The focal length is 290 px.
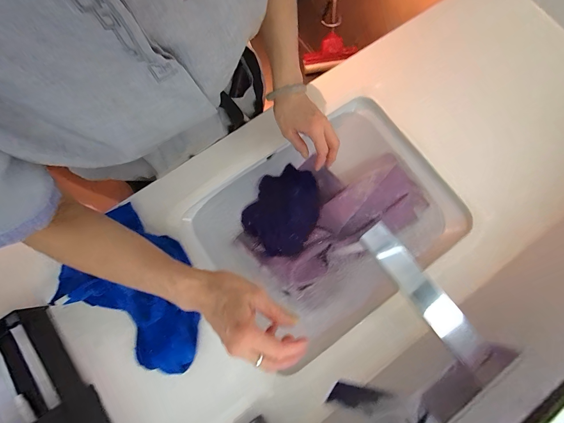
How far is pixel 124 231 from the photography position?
36.1cm

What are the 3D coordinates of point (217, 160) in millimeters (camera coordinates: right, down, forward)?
(-134, -106, 607)

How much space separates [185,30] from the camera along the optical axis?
0.769 ft

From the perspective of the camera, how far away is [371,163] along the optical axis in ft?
2.083

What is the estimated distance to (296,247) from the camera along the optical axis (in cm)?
59.8

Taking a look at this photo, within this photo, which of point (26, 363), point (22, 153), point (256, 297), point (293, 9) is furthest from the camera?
point (26, 363)

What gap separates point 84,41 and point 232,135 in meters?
0.414

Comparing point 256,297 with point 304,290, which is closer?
point 256,297

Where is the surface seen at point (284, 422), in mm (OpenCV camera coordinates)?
(3, 338, 470)

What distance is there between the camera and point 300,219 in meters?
0.614

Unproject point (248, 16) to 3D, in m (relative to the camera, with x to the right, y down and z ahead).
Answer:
(-0.034, -0.199, 0.299)

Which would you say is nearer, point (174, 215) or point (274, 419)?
point (274, 419)

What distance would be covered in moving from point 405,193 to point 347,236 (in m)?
0.146

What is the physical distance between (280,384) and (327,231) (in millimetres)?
294

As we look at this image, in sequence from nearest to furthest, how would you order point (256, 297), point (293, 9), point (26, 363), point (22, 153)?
point (22, 153) < point (256, 297) < point (293, 9) < point (26, 363)

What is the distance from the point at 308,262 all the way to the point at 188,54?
1.423 ft

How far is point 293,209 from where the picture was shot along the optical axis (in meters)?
0.618

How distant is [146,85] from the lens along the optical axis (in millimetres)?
260

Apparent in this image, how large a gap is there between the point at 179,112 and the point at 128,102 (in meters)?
0.055

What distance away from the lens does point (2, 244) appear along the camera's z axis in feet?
0.986

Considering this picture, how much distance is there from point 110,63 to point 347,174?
493 millimetres

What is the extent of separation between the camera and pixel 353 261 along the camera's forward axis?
584mm
